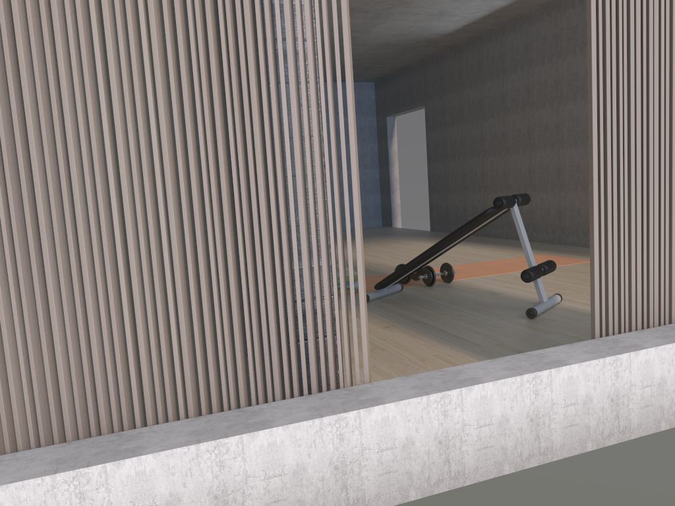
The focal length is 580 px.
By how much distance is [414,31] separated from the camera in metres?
7.55

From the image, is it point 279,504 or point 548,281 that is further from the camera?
point 548,281

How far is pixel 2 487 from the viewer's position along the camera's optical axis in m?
1.33

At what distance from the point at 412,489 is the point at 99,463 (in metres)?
0.88

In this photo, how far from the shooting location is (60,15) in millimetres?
1481

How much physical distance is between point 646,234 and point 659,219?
0.26ft

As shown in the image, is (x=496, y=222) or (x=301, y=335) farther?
(x=496, y=222)

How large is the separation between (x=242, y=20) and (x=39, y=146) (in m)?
0.64

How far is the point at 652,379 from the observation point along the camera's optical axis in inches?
80.1

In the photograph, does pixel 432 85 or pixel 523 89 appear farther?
pixel 432 85

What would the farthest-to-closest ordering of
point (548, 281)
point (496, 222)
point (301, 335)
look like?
1. point (496, 222)
2. point (548, 281)
3. point (301, 335)

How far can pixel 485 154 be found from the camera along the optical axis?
8.12 m

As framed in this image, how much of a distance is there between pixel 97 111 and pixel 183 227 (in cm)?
38

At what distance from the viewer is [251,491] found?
1548mm

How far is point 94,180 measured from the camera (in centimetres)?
156

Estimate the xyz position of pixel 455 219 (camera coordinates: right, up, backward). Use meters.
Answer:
(1.82, 0.52, -9.02)

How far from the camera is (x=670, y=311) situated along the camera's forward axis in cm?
234

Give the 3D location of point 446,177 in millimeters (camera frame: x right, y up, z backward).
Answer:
(1703, 1178, -9127)

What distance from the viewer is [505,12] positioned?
6923 millimetres

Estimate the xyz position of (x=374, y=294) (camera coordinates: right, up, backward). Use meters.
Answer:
(0.28, -0.31, -4.38)

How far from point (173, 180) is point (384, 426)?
915 mm

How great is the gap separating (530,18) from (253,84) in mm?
6365

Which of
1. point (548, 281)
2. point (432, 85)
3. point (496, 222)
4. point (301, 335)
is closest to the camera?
point (301, 335)
